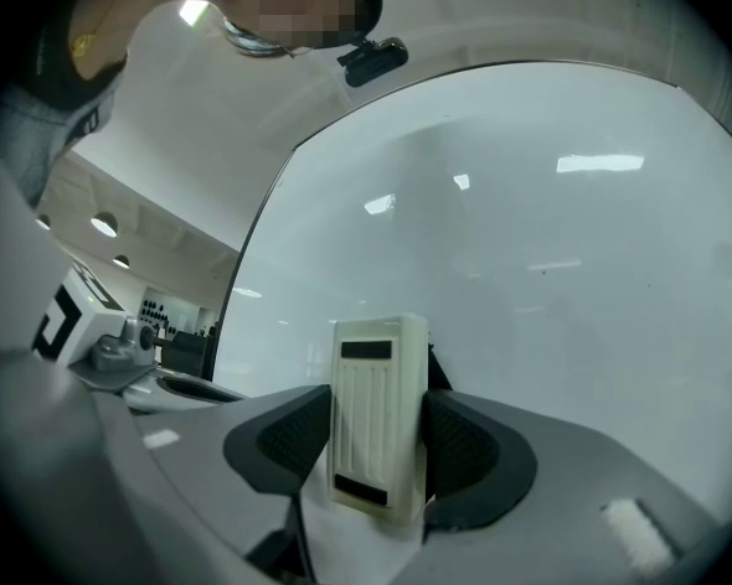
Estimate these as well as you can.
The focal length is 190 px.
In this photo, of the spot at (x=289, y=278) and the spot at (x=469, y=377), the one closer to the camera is the spot at (x=469, y=377).
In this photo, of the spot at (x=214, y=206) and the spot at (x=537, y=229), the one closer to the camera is the spot at (x=537, y=229).
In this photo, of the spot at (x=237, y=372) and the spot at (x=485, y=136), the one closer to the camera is the spot at (x=485, y=136).
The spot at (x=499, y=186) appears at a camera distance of 12.7 centimetres.
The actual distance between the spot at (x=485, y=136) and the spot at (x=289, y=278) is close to 29.4 centimetres.
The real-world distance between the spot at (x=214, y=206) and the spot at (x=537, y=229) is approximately 284.1 centimetres.
